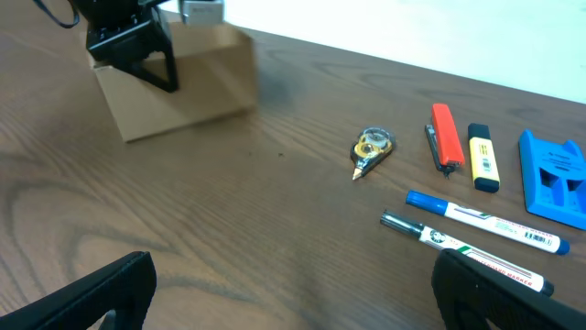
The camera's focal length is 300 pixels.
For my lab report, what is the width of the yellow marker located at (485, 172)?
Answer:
approx. 2.8 centimeters
